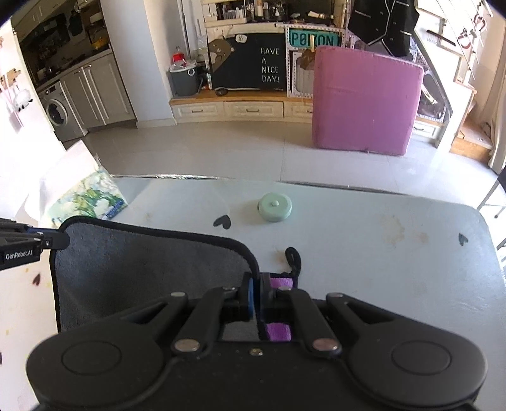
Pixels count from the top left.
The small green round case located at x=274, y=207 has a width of 0.051 metres.
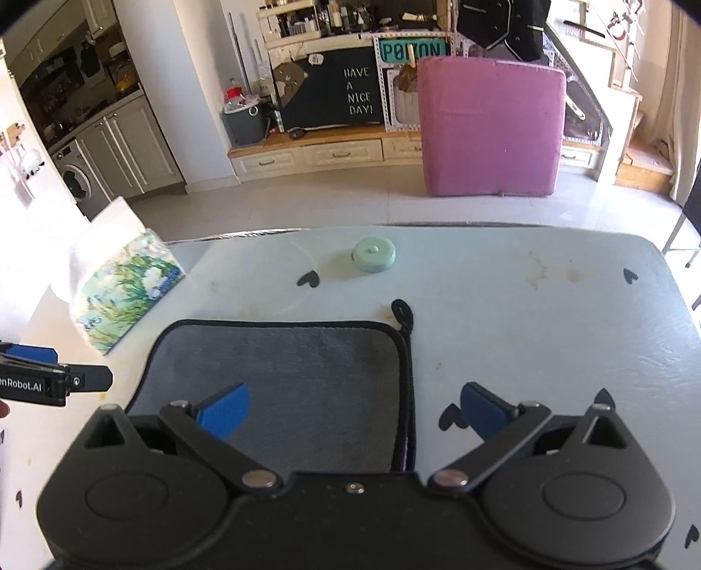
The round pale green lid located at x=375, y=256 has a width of 0.053 metres.
